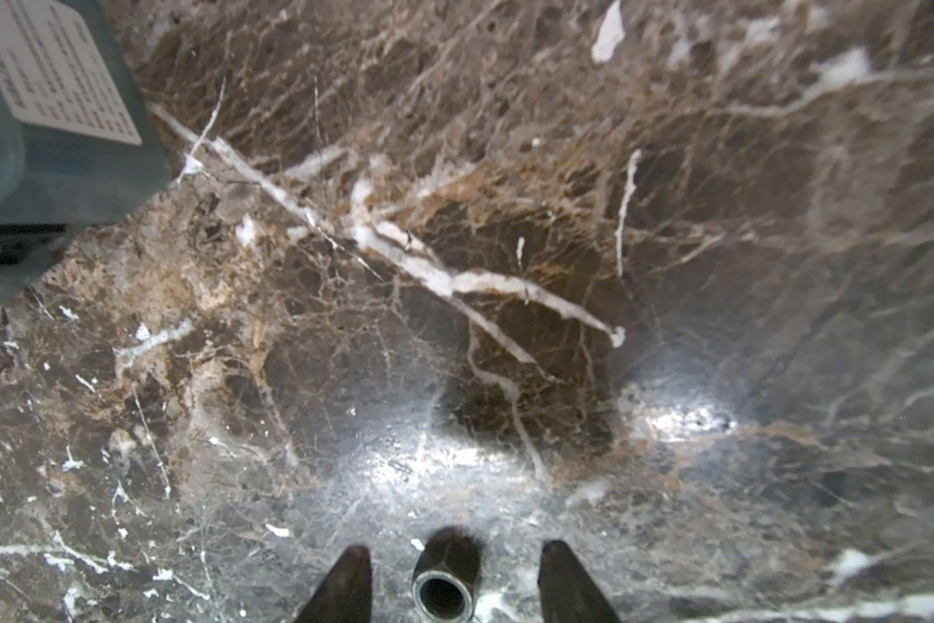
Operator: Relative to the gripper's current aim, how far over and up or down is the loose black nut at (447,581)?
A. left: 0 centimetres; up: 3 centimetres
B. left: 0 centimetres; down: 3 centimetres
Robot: B.
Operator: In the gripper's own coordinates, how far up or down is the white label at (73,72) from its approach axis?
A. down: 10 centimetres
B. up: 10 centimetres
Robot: B.
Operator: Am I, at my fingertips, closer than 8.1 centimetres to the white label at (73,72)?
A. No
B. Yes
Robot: A.
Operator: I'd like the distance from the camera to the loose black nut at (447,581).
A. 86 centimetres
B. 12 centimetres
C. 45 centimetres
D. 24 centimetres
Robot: B.
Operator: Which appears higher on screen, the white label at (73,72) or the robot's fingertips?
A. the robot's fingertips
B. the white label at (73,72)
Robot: B.
